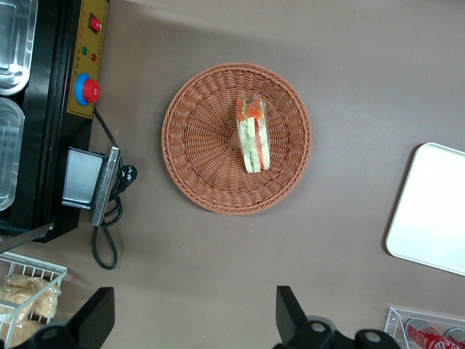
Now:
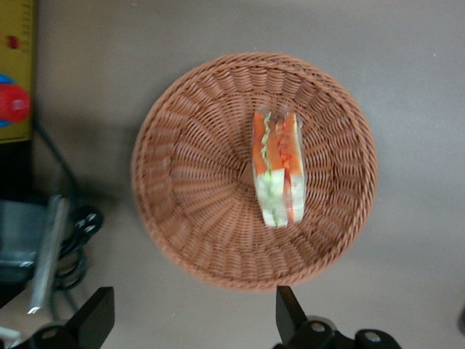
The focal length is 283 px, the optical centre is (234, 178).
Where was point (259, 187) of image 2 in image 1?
[240, 131]
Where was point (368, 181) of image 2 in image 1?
[307, 137]
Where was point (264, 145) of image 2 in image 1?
[243, 110]
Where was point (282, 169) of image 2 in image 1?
[253, 117]
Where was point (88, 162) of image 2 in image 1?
[128, 135]
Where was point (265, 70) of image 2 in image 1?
[242, 72]
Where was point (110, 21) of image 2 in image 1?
[148, 47]
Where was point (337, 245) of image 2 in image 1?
[292, 179]
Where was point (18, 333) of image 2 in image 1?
[65, 268]
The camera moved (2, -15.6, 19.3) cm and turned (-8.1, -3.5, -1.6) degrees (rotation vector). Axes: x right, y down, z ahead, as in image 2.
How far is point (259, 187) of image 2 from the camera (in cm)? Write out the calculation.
In image 1: (240, 131)
Lens distortion: small
Corrected for the turn = (240, 131) rotated by (8.1, 3.5, 1.6) degrees = (260, 89)
Disparity in y = 89 - 187 = -98 px
Pixels from centre = 89 - 178 = -89 px
Depth = (focal length × move down - pixels from centre × move ahead) / disparity = (283 × (-15.6) - (-89) × 19.3) / (-98) = (-4414.8 - (-1717.7)) / (-98) = -2697.1 / (-98) = 27.5 cm
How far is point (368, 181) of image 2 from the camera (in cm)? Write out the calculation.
In image 1: (307, 137)
Lens distortion: small
Corrected for the turn = (307, 137) rotated by (8.1, 3.5, 1.6) degrees = (330, 96)
Disparity in y = 96 - 181 = -85 px
Pixels from centre = 96 - 178 = -82 px
Depth = (focal length × move down - pixels from centre × move ahead) / disparity = (283 × (-15.6) - (-82) × 19.3) / (-85) = (-4414.8 - (-1582.6)) / (-85) = -2832.2 / (-85) = 33.3 cm
